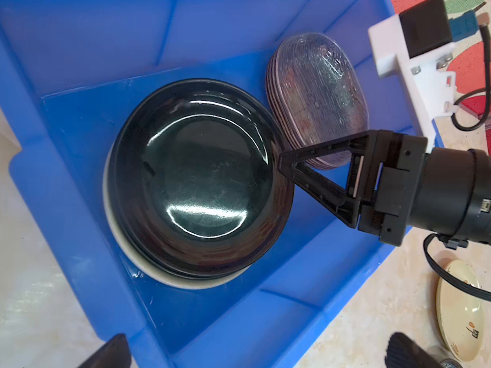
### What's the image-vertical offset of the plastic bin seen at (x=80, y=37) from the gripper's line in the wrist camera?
0.096 m up

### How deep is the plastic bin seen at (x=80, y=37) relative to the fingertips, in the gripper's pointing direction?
0.127 m

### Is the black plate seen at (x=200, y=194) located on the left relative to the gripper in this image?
yes

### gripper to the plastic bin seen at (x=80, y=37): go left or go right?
left

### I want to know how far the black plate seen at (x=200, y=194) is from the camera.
0.215 m

